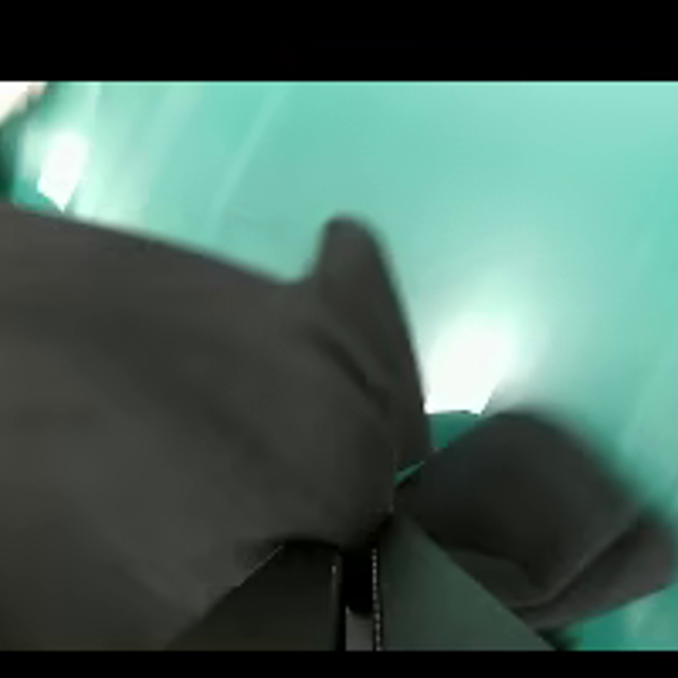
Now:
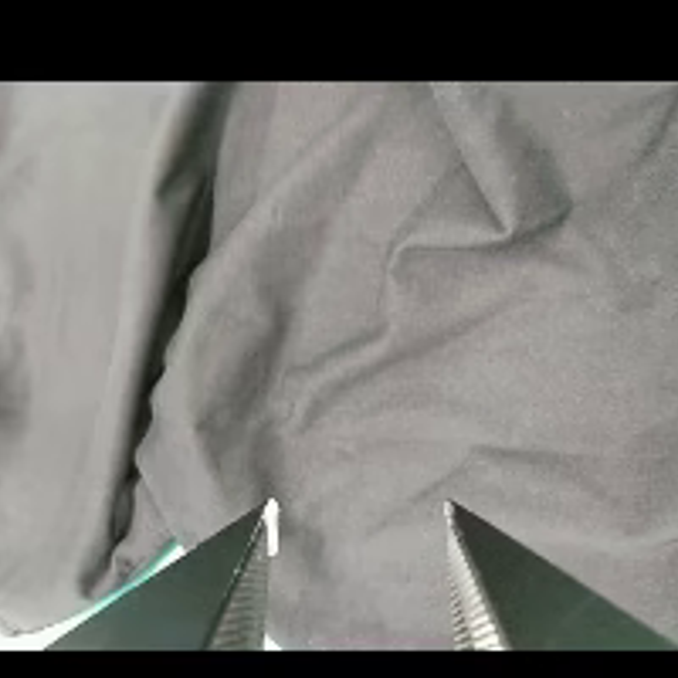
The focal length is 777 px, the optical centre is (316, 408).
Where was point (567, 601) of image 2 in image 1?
on the gripper
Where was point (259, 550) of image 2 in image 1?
on the gripper
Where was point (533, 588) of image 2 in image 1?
on the gripper
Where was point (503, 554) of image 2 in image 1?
on the gripper
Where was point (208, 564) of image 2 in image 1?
on the gripper
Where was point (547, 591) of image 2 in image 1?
on the gripper
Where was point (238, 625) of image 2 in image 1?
on the gripper
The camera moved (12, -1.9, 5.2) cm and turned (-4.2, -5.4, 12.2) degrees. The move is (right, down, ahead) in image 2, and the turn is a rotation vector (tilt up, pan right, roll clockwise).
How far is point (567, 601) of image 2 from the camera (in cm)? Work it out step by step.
In image 1: it moves with the camera, so can't triangulate
Depth by eye ≈ 12.1 cm
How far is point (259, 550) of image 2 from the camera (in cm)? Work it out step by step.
In image 1: it moves with the camera, so can't triangulate
Depth by eye ≈ 14.1 cm
